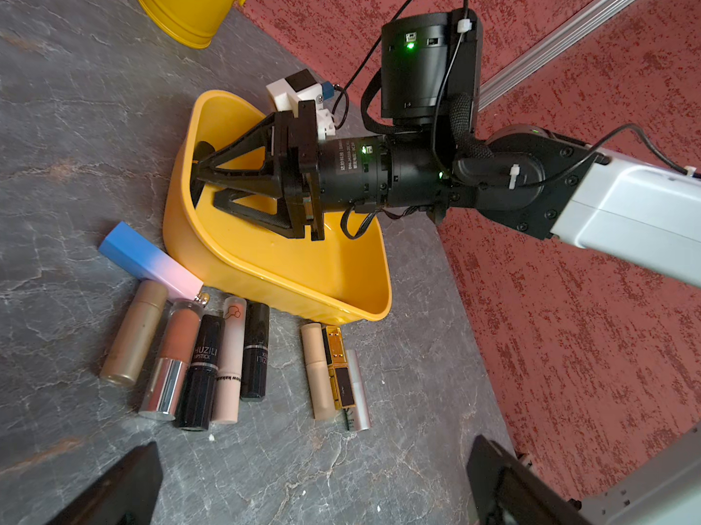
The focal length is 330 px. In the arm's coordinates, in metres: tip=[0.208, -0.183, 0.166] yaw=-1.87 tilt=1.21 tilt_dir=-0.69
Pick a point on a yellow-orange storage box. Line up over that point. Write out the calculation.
Yellow-orange storage box: at (281, 283)
Where the gripper would land: (121, 480)
Offset right in the picture ≈ 0.059 m
Offset up in the picture ≈ 0.124 m
Picture right, in the arm's axes = (cos(yaw), sin(yaw)) = (cos(-1.87), sin(-1.87)) = (-0.295, -0.956)
Picture up, in the arm's axes = (-sin(yaw), cos(yaw)) = (0.956, -0.295)
Move = offset right × picture right + offset up × picture up = 0.059 × (-0.295, -0.956) + 0.124 × (0.956, -0.295) = (0.101, -0.093) m
Target = tip + move = (0.208, -0.183) + (0.101, -0.093) = (0.309, -0.276) m
Distance to move = √(0.101² + (-0.093)²) = 0.137 m
Lined up before the move (within 0.02 m)? 0.137 ≥ 0.02, so no
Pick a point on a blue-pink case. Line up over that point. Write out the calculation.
Blue-pink case: at (150, 260)
Where the gripper would land: (121, 480)
Offset right in the picture ≈ -0.024 m (as if seen from straight overhead; perspective puts the point's pixel right of the landing spot)
Offset up in the picture ≈ 0.125 m
Picture right, in the arm's axes = (cos(yaw), sin(yaw)) = (cos(-1.87), sin(-1.87)) = (-0.295, -0.956)
Picture up, in the arm's axes = (-sin(yaw), cos(yaw)) = (0.956, -0.295)
Move = offset right × picture right + offset up × picture up = -0.024 × (-0.295, -0.956) + 0.125 × (0.956, -0.295) = (0.127, -0.014) m
Target = tip + move = (0.208, -0.183) + (0.127, -0.014) = (0.335, -0.197) m
Distance to move = √(0.127² + (-0.014)²) = 0.128 m
Lined up before the move (within 0.02 m)? 0.128 ≥ 0.02, so no
